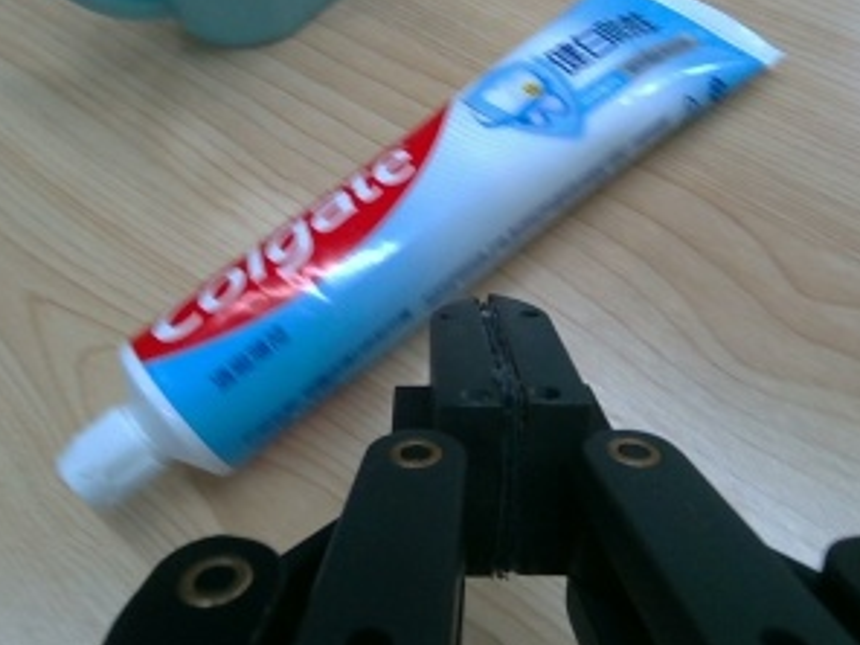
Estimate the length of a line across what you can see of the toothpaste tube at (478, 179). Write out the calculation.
True size ≈ 21.6 cm
Endpoints: (70, 487), (708, 6)
Size in pixels = √((708 − 70)² + (487 − 6)²) = 799 px
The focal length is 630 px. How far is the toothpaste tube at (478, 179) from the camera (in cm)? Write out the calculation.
Depth = focal length × true size / size in pixels = 630 × 21.6 / 799 = 17.0 cm
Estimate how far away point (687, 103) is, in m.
0.17
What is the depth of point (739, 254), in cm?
16.3
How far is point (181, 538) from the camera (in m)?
0.15
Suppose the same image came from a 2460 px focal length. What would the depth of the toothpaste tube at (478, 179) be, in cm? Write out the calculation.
Depth = focal length × true size / size in pixels = 2460 × 21.6 / 799 = 66.5 cm
